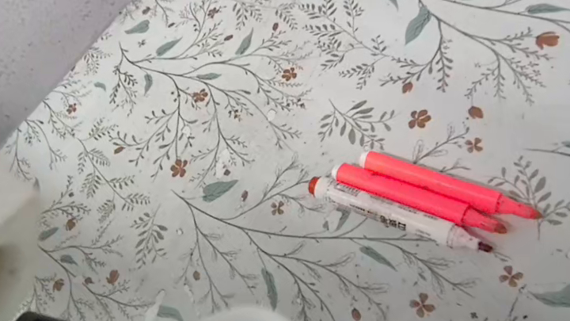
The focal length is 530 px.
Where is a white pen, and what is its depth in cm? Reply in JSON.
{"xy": [344, 196], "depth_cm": 37.6}
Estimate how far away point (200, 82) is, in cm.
51.7
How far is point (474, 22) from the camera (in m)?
0.423
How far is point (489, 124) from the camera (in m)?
0.376
